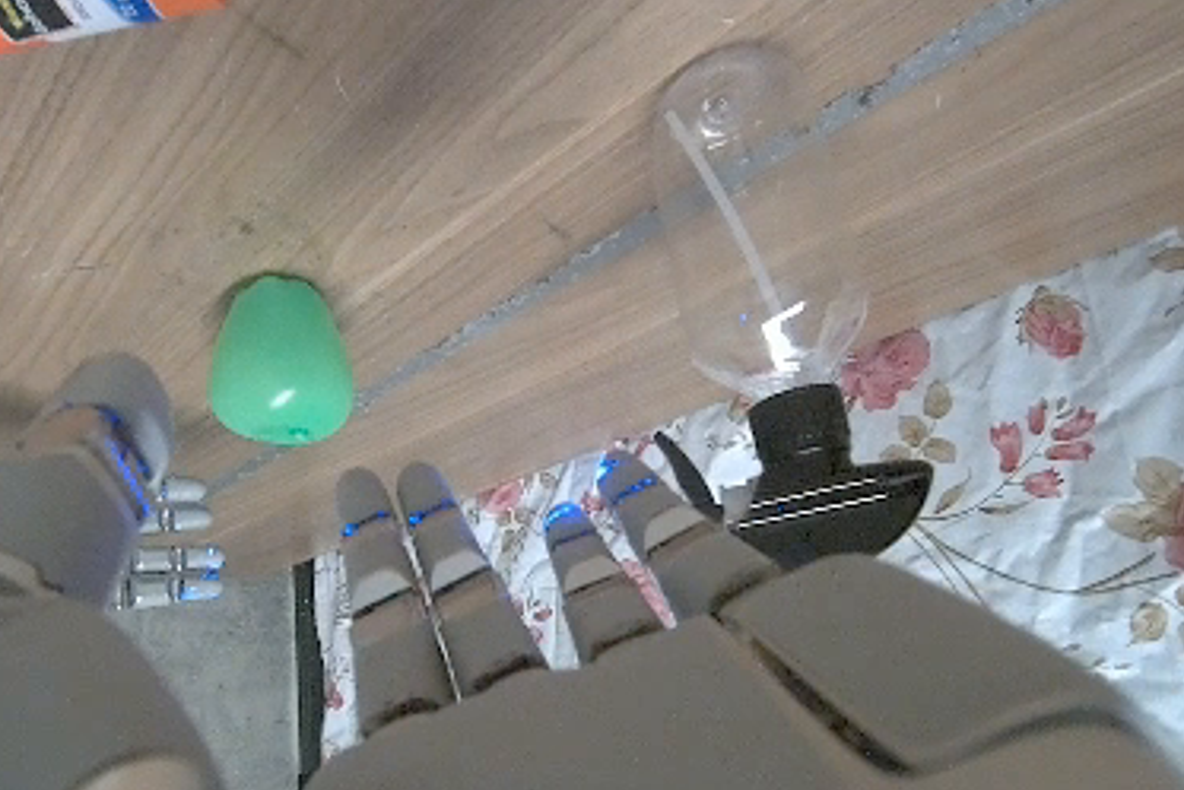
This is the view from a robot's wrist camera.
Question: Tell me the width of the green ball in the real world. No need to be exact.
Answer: 6 centimetres

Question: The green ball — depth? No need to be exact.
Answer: 33 centimetres

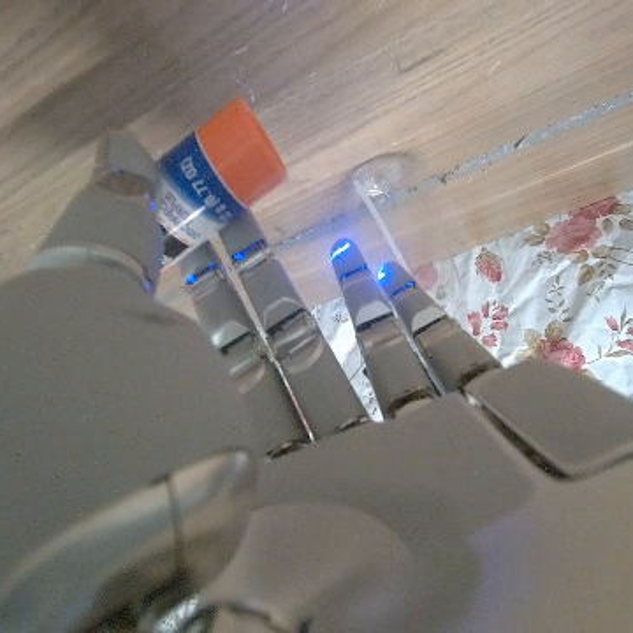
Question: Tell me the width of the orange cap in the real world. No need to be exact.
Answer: 2 centimetres

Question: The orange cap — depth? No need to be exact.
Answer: 12 centimetres

